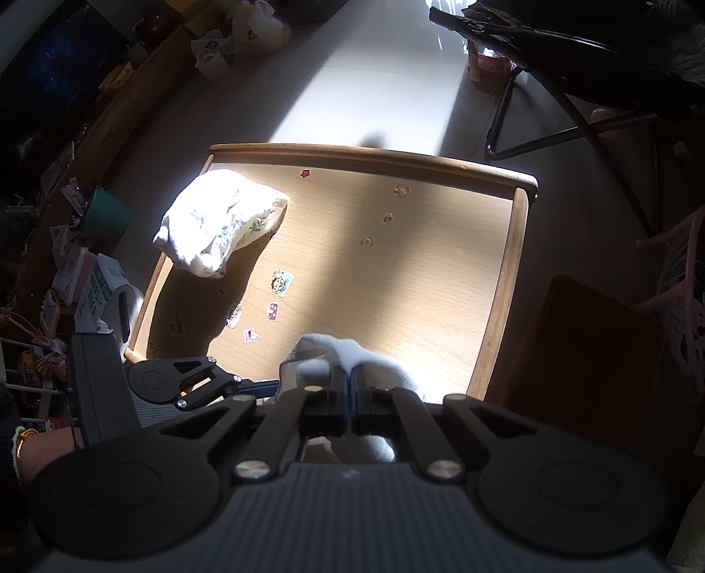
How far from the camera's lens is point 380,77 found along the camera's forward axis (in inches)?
38.44

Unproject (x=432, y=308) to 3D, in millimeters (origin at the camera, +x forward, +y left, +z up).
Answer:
(311, -81, -5)

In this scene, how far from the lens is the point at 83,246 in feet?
3.781

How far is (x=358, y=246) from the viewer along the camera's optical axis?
0.352 meters

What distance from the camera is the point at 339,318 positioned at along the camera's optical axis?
1.113ft

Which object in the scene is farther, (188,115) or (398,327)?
(188,115)

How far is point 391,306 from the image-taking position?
1.066ft

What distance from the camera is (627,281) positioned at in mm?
593

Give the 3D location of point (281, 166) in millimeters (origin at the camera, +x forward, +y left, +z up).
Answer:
(416, 94, 190)

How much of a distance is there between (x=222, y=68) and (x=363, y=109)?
100.4cm

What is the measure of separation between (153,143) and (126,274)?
75.9 centimetres

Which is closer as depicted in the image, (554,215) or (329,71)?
(554,215)

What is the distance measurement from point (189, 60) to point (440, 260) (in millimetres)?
2086

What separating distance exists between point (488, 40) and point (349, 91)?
740 millimetres

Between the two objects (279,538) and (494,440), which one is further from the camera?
(494,440)

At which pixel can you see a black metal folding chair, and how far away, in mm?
[573, 88], 381 mm

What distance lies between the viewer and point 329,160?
392mm

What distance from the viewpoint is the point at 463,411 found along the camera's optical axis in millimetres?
79
